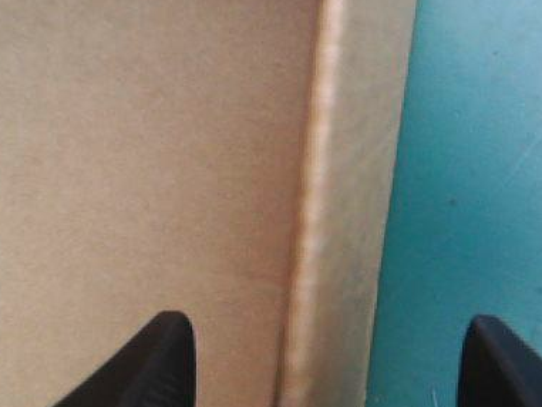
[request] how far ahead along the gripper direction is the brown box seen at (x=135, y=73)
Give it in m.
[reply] 0.082
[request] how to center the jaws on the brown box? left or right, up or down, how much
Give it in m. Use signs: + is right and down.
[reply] [-0.050, -0.033]
